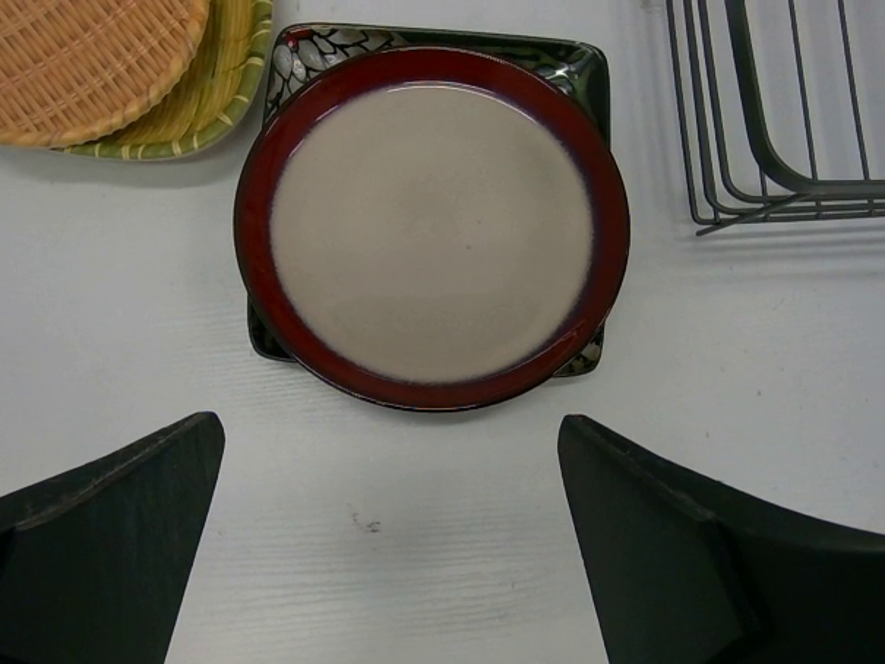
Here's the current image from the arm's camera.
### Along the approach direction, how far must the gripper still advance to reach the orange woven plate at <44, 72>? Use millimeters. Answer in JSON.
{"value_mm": 231}

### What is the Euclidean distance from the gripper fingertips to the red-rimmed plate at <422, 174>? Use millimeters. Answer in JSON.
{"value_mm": 199}

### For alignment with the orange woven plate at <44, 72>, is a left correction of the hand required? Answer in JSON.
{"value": true}

